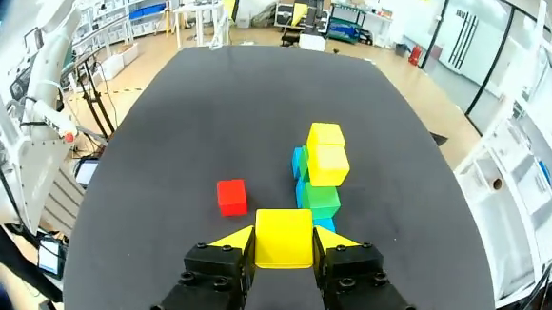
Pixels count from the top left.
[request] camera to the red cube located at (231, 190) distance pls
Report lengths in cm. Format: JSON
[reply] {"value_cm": 21}
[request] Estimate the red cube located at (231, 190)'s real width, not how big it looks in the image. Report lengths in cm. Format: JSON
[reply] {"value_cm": 3}
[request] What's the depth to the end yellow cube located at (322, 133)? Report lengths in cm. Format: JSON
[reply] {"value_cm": 20}
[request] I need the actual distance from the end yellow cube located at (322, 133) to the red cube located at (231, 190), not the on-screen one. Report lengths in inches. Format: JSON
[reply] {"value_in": 4}
